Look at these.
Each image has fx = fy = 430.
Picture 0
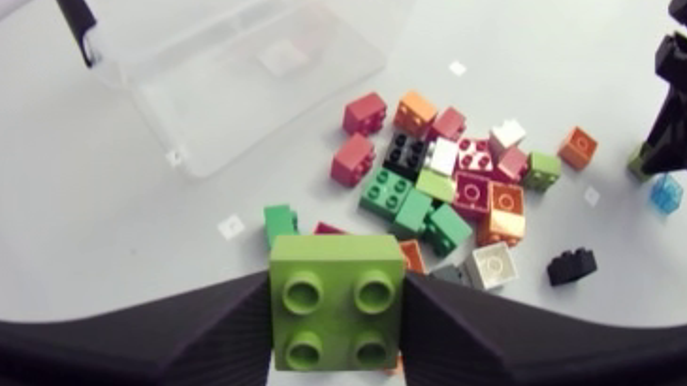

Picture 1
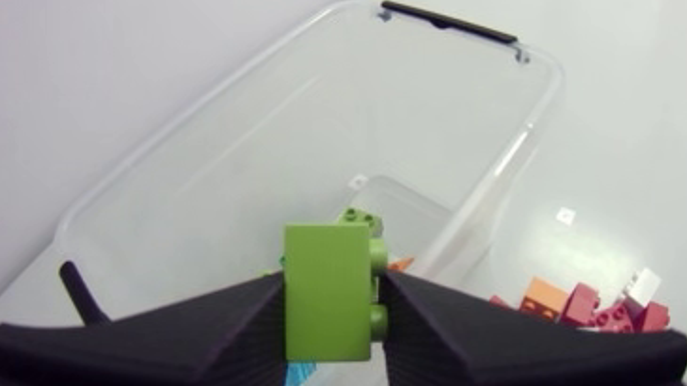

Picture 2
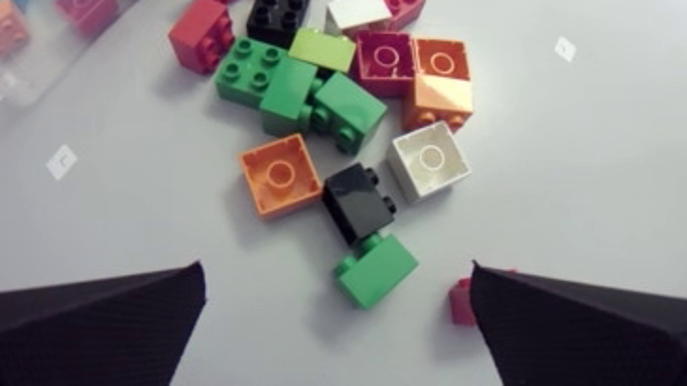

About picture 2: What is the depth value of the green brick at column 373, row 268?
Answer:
The green brick at column 373, row 268 sits about 7.3in away.
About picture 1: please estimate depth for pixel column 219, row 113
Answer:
Close to 10.7in.
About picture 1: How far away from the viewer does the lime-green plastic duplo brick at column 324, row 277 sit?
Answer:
3.8in from the camera.
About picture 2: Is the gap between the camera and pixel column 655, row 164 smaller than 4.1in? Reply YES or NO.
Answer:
NO
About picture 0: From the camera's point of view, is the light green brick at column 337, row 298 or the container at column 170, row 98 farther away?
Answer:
I'd go with the container.
